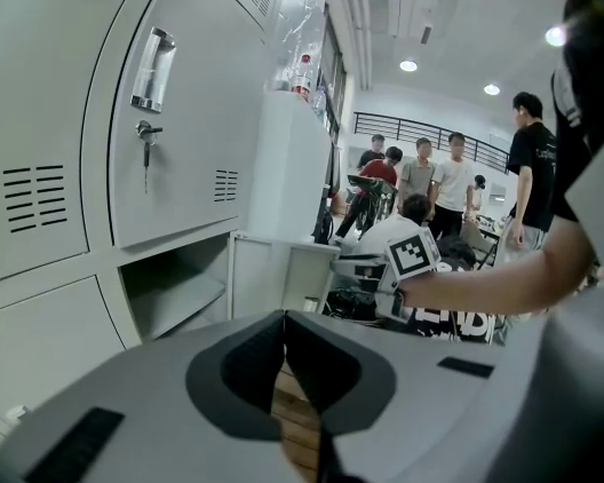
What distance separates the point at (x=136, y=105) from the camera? around 10.4 centimetres
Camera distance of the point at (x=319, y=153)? around 65.8 centimetres
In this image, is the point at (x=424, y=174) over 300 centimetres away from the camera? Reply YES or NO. NO
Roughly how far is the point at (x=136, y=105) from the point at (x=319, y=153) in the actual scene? around 64.7 centimetres
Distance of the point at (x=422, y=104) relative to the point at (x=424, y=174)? around 400.3 centimetres
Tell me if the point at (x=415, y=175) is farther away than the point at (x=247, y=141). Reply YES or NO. YES
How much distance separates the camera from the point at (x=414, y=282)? around 27.7 centimetres
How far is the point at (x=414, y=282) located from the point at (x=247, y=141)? around 42.9 centimetres
